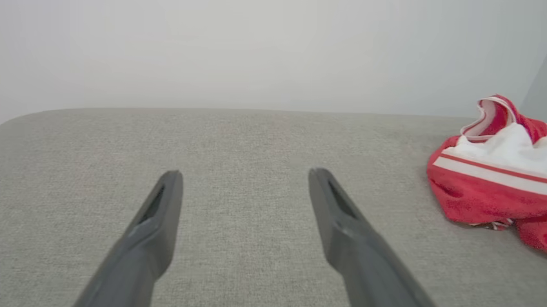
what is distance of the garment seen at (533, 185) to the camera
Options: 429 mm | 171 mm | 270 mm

270 mm

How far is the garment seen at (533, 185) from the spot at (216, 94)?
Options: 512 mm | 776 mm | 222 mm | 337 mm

512 mm

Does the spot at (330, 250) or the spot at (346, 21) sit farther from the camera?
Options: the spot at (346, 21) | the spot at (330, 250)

the spot at (346, 21)

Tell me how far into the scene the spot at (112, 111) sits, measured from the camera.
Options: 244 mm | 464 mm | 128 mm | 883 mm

464 mm

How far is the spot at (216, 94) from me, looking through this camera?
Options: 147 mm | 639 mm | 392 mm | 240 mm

639 mm

